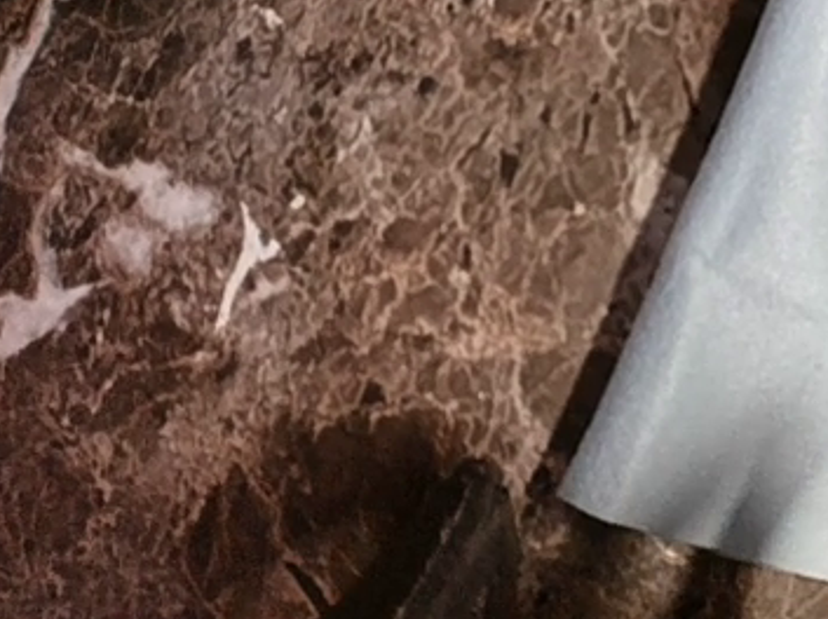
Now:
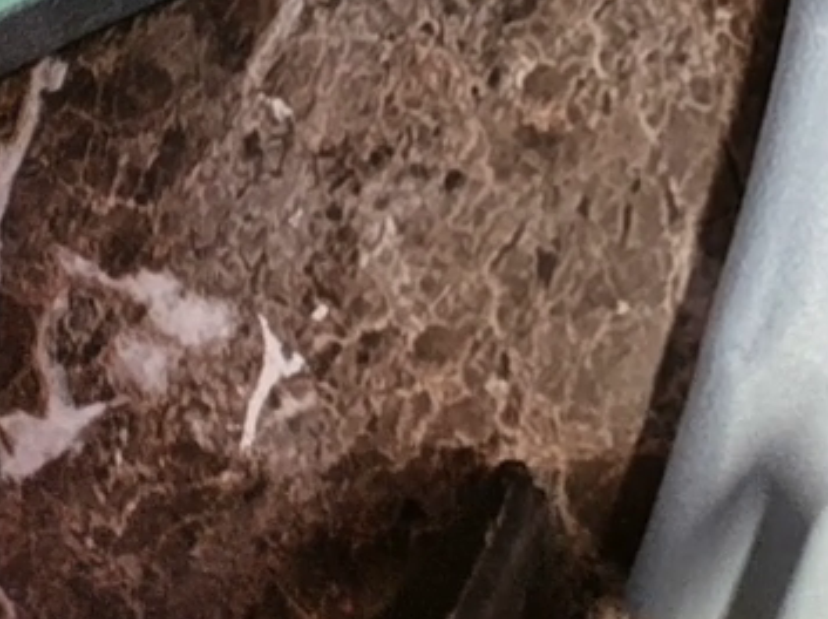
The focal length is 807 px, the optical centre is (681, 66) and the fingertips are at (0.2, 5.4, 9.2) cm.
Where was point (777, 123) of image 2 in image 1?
[761, 56]
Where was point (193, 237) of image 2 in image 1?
[185, 131]
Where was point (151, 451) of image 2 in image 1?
[131, 330]
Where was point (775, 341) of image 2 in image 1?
[735, 252]
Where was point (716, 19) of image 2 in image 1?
out of view
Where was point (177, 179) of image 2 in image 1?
[173, 79]
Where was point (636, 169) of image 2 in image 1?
[596, 84]
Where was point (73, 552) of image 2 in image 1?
[49, 430]
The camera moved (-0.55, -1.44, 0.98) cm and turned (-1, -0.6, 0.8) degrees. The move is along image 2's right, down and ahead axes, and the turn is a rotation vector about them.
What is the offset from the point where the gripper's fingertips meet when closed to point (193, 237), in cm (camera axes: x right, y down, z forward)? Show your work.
Same point in image 1: (185, 131)
Lens distortion: too large to triangulate
Depth ≈ 9.3 cm
Right of the camera ≈ -6.5 cm
Down from the camera ≈ 2.3 cm
From the fingertips = (right, down, depth) − fingertips = (-6.5, 2.3, 9.3) − (0.2, 5.4, 9.2) = (-6.7, -3.1, 0.1) cm
Between the fingers? no
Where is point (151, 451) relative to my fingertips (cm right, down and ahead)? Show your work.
Same point in image 1: (131, 330)
Lens distortion: too large to triangulate
Depth ≈ 8.2 cm
Right of the camera ≈ -7.0 cm
Down from the camera ≈ 5.0 cm
From the fingertips = (right, down, depth) − fingertips = (-7.0, 5.0, 8.2) − (0.2, 5.4, 9.2) = (-7.2, -0.4, -1.0) cm
Between the fingers? no
